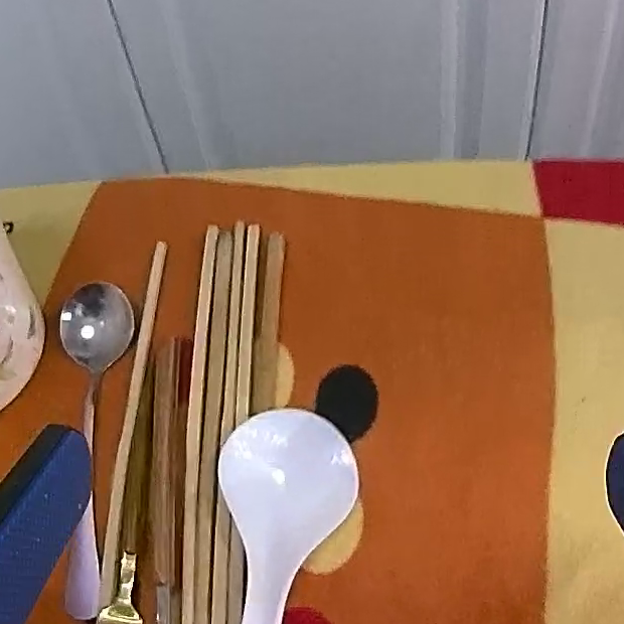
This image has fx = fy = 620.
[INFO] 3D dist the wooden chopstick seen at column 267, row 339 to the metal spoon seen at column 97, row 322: 81 mm
